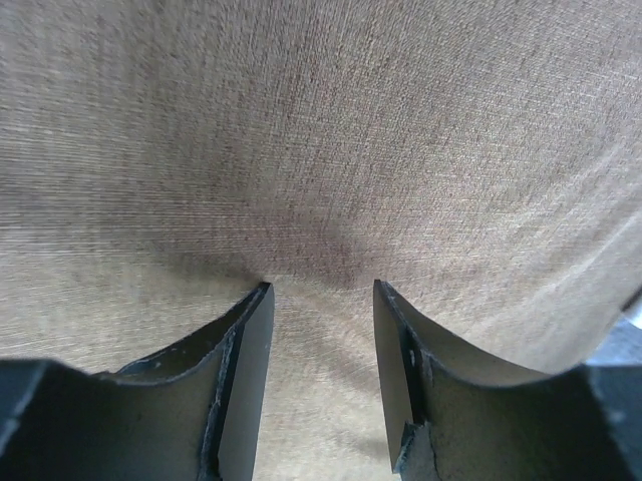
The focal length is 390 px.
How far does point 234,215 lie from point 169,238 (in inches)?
0.85

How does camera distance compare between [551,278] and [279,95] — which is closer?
[279,95]

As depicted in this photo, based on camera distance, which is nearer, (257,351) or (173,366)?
(173,366)

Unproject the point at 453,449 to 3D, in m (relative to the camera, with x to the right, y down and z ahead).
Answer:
(0.020, 0.033, 0.062)

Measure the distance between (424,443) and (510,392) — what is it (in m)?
0.040

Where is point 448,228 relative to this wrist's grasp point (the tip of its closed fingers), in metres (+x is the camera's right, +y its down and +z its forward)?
(0.056, -0.025, 0.026)

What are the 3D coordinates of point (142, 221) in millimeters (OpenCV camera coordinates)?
(-55, -6, 118)

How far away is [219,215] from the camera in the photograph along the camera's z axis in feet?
0.415

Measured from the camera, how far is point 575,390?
0.035m

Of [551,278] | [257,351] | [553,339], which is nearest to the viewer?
[257,351]

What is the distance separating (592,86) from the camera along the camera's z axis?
0.162 m

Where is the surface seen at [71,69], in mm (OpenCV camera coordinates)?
(-59, -40, 90)

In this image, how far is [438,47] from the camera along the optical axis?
0.407ft

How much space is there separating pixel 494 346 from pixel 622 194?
12.0cm

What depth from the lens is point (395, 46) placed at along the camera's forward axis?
118 mm

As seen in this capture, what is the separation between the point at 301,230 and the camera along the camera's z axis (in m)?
0.143

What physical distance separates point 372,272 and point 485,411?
0.124 metres

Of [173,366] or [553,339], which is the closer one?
[173,366]

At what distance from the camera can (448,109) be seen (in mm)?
139

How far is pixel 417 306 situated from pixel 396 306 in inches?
3.49

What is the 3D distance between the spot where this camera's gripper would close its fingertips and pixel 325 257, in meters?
0.014

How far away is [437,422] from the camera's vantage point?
66mm

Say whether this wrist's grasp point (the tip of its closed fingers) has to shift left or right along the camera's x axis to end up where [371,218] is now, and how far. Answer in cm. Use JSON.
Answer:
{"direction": "right", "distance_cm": 1.9}

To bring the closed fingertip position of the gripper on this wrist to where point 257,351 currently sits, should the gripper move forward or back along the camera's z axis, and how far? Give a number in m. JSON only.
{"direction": "back", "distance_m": 0.034}

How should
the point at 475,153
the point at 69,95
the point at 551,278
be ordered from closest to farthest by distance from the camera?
the point at 69,95
the point at 475,153
the point at 551,278

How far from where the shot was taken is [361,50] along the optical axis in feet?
0.377

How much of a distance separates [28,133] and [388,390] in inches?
4.58
